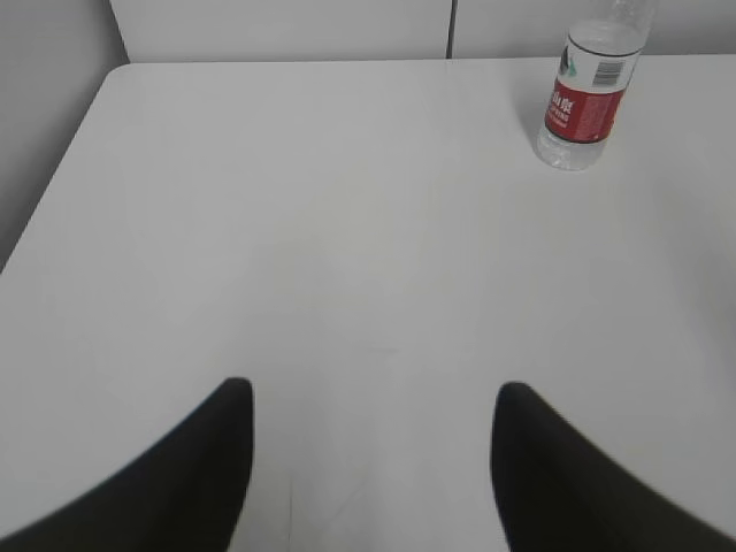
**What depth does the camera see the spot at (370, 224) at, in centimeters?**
About 49.9 centimeters

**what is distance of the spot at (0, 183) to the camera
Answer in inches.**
About 20.3 inches

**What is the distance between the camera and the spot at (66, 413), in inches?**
About 14.8 inches

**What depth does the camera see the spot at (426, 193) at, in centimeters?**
About 52.6 centimeters

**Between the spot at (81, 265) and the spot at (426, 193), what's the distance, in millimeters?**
About 303 millimeters

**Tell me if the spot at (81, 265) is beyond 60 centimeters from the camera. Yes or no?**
No

